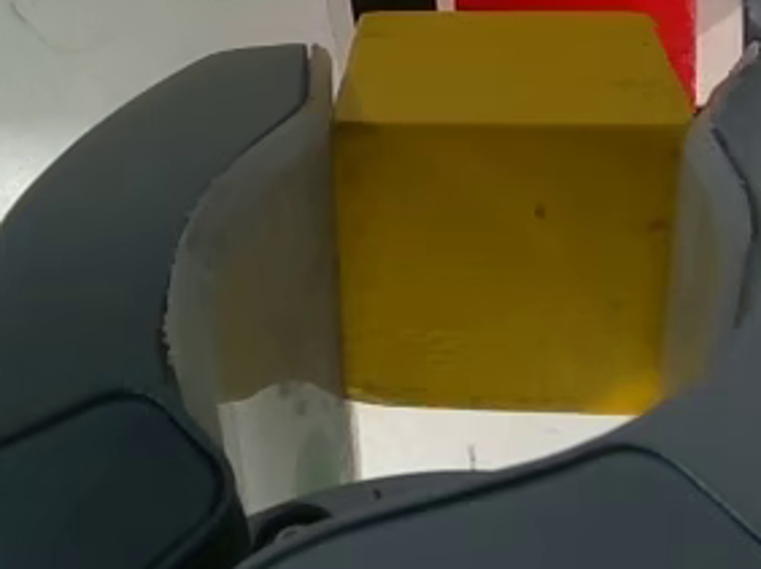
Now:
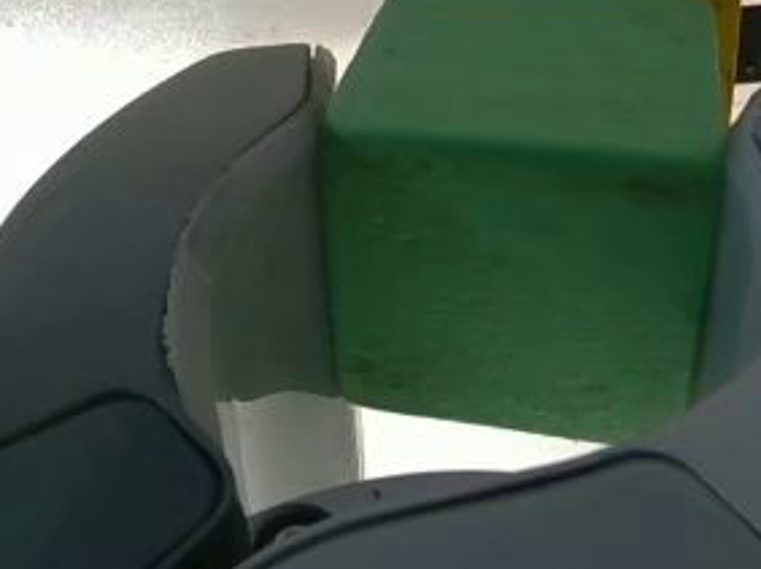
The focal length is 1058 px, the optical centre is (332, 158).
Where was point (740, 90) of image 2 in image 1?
hidden
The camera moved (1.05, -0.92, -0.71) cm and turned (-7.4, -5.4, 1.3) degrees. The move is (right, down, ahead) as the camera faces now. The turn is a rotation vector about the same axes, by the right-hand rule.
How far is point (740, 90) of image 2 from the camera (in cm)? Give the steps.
Match in image 1: hidden, so can't triangulate
Depth ≈ 22.5 cm
